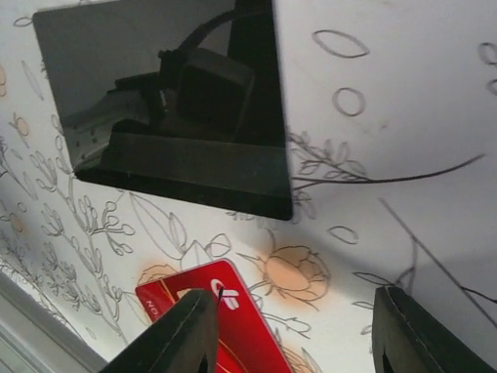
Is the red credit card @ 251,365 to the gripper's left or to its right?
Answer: left
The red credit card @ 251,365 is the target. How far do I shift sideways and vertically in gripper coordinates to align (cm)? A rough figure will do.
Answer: left 1 / down 4
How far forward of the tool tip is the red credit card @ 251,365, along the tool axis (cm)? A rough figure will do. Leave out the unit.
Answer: 2
